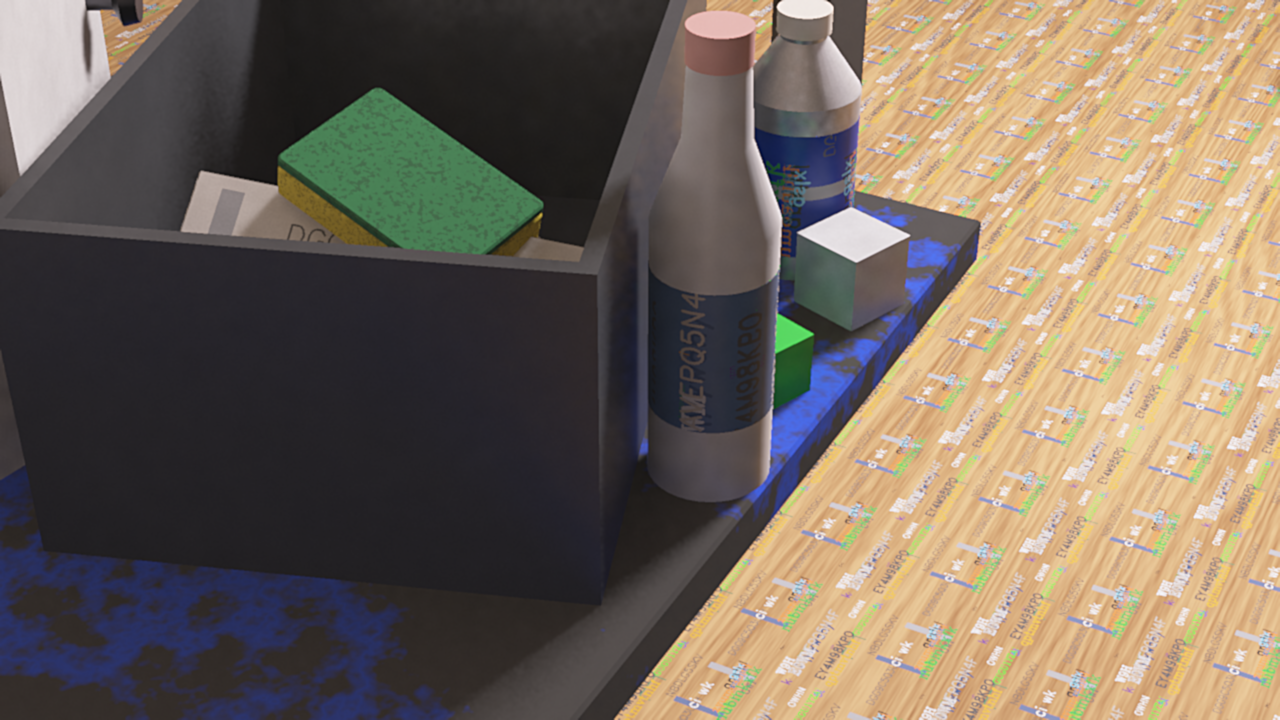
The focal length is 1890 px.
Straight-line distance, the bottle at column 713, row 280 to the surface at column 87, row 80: 393 mm.
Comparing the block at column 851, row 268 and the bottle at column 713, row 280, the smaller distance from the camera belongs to the bottle.
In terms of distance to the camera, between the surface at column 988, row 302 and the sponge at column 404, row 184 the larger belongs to the surface at column 988, row 302.
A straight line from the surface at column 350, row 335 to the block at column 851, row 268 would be 333 mm long.
